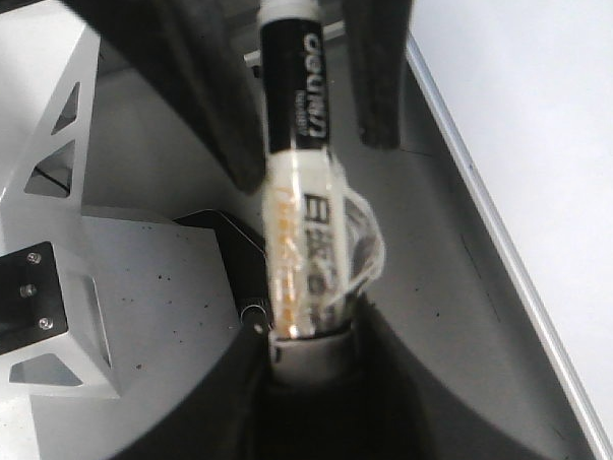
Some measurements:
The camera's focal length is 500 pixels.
As far as I can tell, the point at 525,251 is 42.1 cm from the camera.
Depth-wise, the point at 263,283 exceeds the point at 474,47 by 57.0 cm.
Between the point at 134,131 and the point at 499,412, the more distant from the lens is the point at 134,131.
Looking through the camera, the point at 557,193 is about 38.5 cm away.
The point at 62,39 has a depth from the camera of 43.7 cm.
